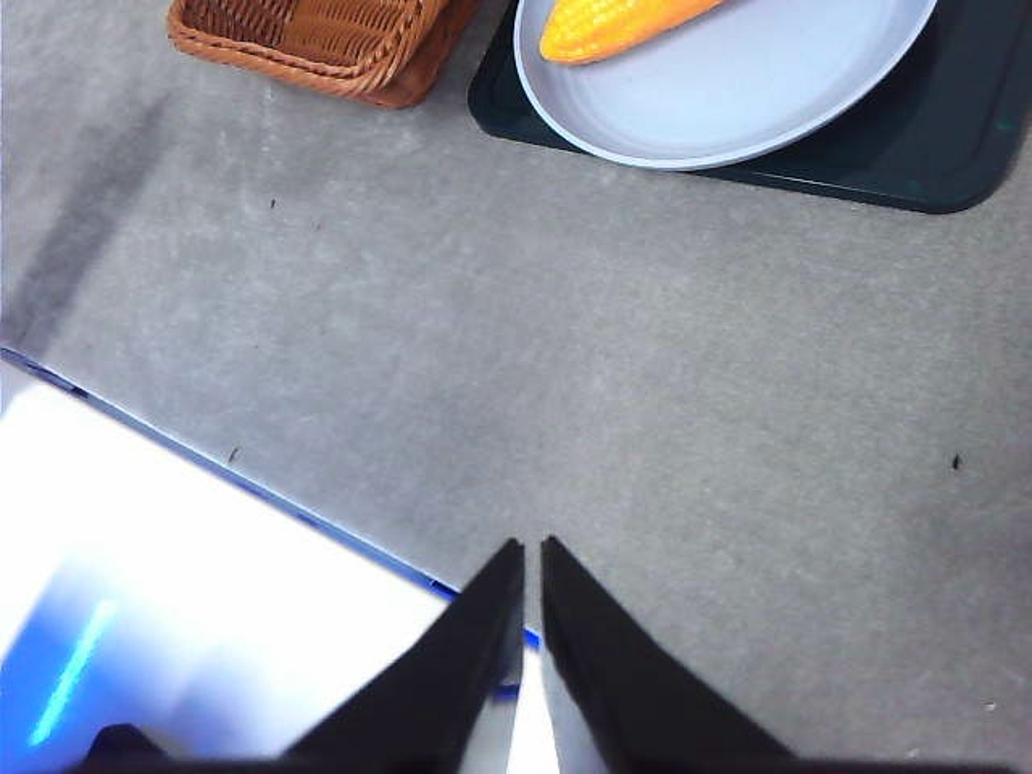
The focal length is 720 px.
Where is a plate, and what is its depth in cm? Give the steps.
Position in the image: (750, 76)
Edges: (523, 85), (876, 85)
Span in pixels = 876 - 523 = 353 px
Actual span ≈ 16.5 cm
Depth = focal length * actual span / span in pixels = 720 * 16.5 / 353 = 33.7 cm
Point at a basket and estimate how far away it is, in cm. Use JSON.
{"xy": [378, 52], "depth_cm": 36.9}
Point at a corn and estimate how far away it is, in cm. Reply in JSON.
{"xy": [586, 31], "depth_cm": 35.9}
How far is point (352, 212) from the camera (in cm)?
42.1
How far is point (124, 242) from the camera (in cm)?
48.7
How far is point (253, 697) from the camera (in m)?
0.345
